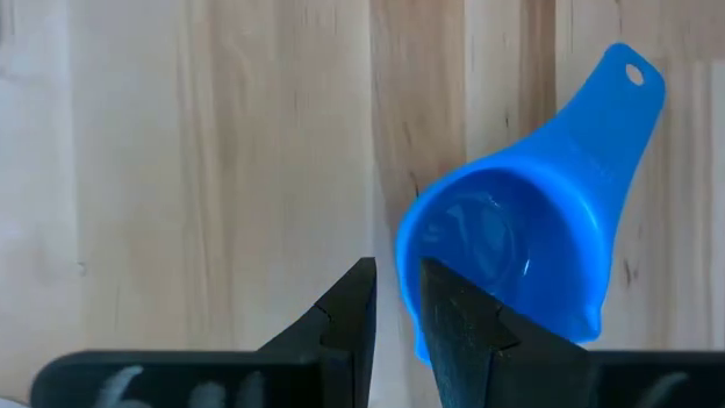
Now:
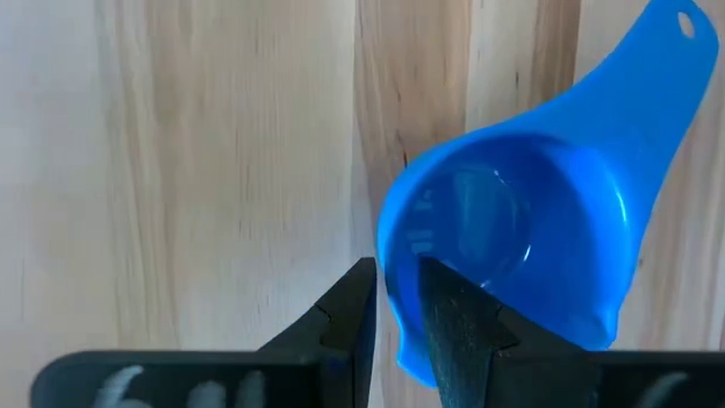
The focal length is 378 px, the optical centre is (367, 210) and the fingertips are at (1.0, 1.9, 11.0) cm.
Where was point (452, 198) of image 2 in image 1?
[459, 222]
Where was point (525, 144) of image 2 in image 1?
[512, 173]
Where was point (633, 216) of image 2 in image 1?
[604, 229]
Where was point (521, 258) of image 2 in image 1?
[521, 272]
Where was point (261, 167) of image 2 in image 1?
[300, 200]
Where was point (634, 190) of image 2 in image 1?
[602, 207]
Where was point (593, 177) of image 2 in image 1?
[567, 196]
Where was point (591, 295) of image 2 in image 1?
[577, 296]
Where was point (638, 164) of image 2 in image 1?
[602, 185]
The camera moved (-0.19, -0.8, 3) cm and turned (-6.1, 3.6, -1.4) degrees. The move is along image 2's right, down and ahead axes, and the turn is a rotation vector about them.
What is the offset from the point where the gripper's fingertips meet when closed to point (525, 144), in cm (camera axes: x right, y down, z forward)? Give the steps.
Match in image 1: (512, 173)
Lens distortion: small
With the camera's turn undone = (512, 173) rotated by (6.1, -3.6, 1.4) degrees = (489, 136)
Shift in x = 489 - 525 = -36 px
Pixels from centre = 489 - 367 = 122 px
Depth = (focal length · move right - pixels from centre · move ahead) / shift = (378 · (-0.19) - 122 · 3) / (-36) = (-71.82 - 366) / (-36) = -437.82 / (-36) = 12.2 cm
Right of the camera = (x - centre x) · depth / focal length = (525 - 367) · 12.2 / 378 = 5.1 cm
Down from the camera = (y - centre y) · depth / focal length = (144 - 210) · 12.2 / 378 = -2.1 cm
Offset = (right, down, depth) - fingertips = (5.1, -2.1, 12.2) - (1.0, 1.9, 11.0) = (4.1, -4.0, 1.2) cm
If I closed now, would that point be between the fingertips? no
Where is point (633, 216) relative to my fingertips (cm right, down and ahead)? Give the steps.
Match in image 1: (604, 229)
Lens distortion: small
With the camera's turn undone = (604, 229) rotated by (6.1, -3.6, 1.4) degrees = (572, 194)
Shift in x = 572 - 633 = -61 px
Pixels from centre = 572 - 367 = 205 px
Depth = (focal length · move right - pixels from centre · move ahead) / shift = (378 · (-0.19) - 205 · 3) / (-61) = (-71.82 - 615) / (-61) = -686.82 / (-61) = 11.3 cm
Right of the camera = (x - centre x) · depth / focal length = (633 - 367) · 11.3 / 378 = 8.0 cm
Down from the camera = (y - centre y) · depth / focal length = (216 - 210) · 11.3 / 378 = 0.2 cm
Offset = (right, down, depth) - fingertips = (8.0, 0.2, 11.3) - (1.0, 1.9, 11.0) = (7.0, -1.7, 0.3) cm
If I closed now, would that point be between the fingertips? no
